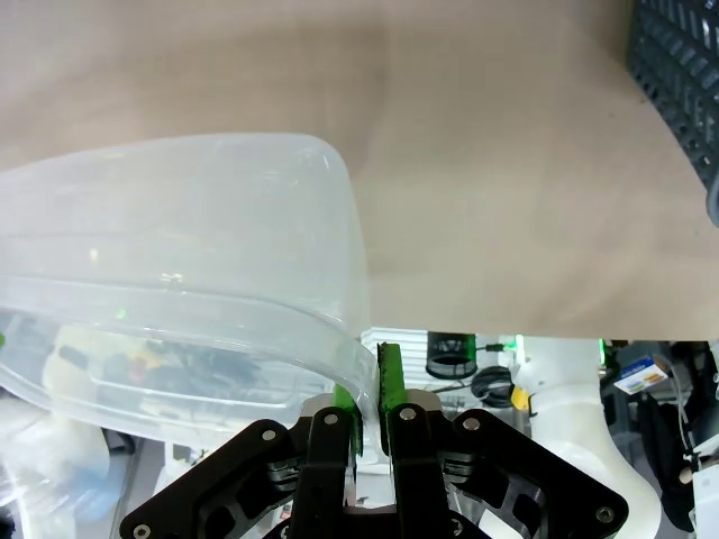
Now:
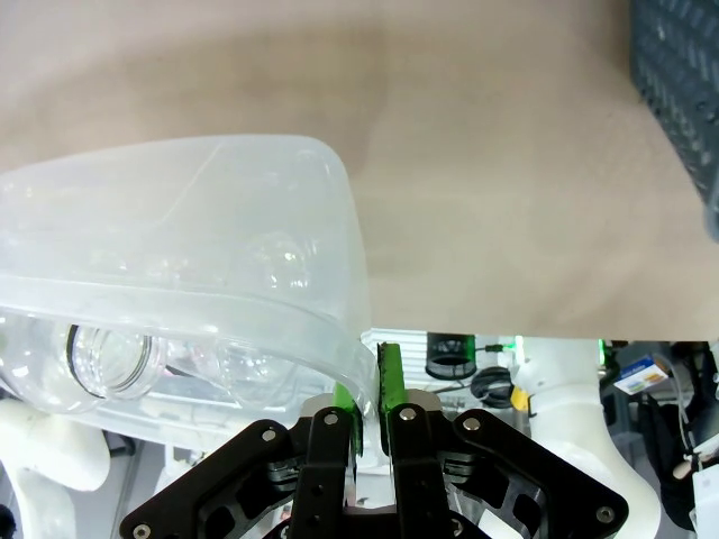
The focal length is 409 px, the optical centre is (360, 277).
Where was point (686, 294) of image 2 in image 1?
[687, 294]
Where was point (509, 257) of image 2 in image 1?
[510, 256]
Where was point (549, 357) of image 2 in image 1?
[550, 357]
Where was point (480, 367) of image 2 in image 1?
[480, 367]
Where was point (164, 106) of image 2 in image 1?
[163, 104]
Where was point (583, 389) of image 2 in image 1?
[584, 388]
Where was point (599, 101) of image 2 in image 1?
[600, 100]
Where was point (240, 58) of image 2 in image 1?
[240, 57]
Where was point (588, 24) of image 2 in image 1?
[589, 22]
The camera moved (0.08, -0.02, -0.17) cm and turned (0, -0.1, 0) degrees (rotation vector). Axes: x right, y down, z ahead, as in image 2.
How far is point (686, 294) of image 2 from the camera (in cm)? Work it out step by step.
In image 1: (687, 294)
Lens distortion: too large to triangulate
Depth ~ 33.9 cm
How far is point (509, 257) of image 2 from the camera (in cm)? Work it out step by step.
In image 1: (510, 256)
Lens distortion: too large to triangulate
Depth ~ 33.5 cm
